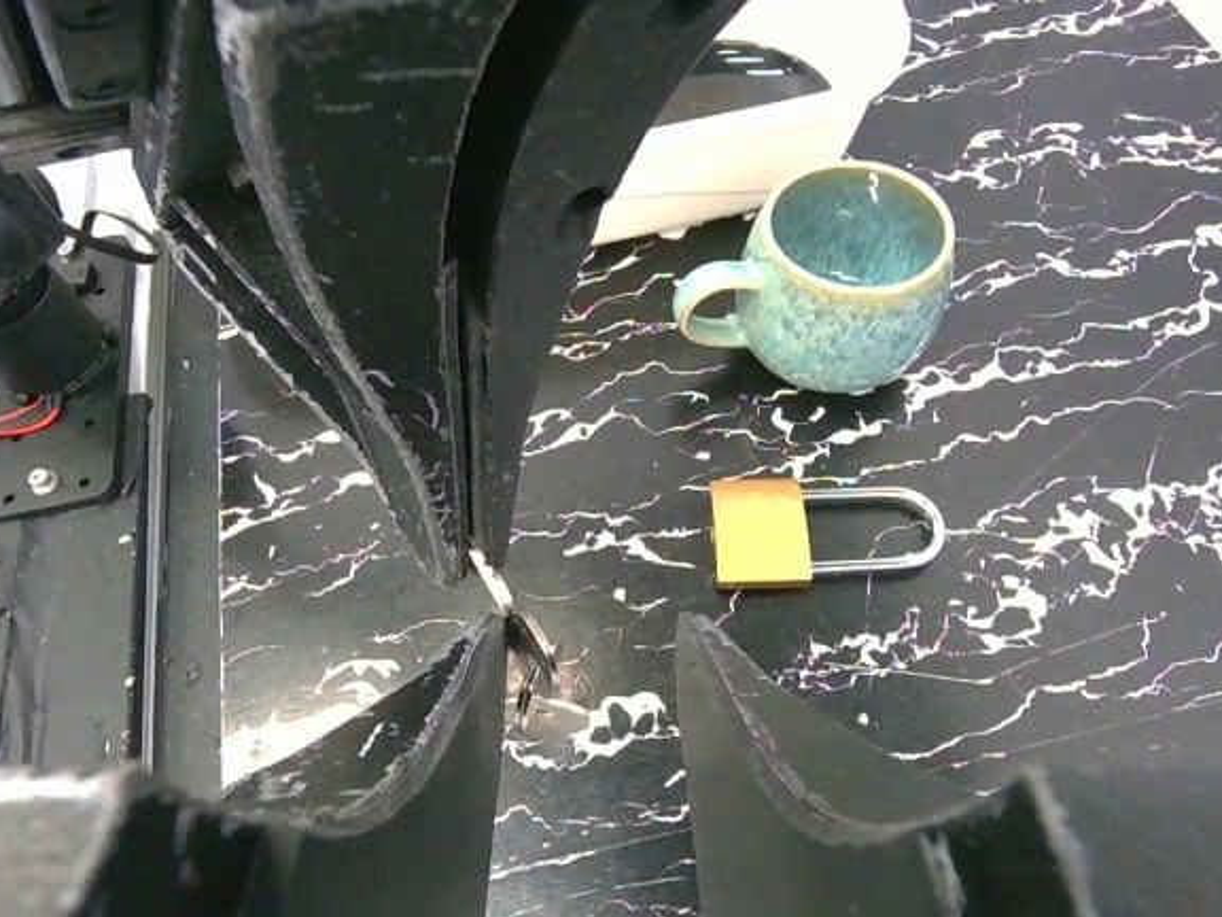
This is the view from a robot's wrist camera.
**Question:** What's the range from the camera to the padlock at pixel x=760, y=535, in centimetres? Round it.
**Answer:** 40

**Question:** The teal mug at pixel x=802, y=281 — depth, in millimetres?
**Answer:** 388

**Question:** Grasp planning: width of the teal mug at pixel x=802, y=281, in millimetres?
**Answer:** 101

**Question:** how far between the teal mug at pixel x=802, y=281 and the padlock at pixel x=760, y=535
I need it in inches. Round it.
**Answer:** 5

